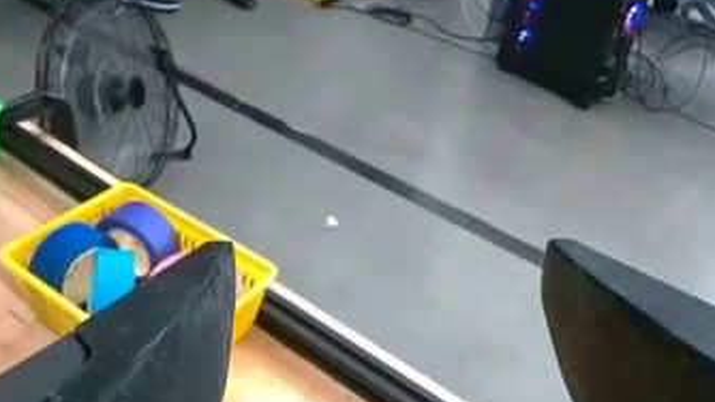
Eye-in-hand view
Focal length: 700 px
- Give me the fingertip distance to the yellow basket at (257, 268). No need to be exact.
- 0.37m.
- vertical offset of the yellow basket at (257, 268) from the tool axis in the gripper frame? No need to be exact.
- Down: 0.18m.
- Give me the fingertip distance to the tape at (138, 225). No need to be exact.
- 0.41m.
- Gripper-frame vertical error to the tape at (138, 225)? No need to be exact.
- Down: 0.17m.
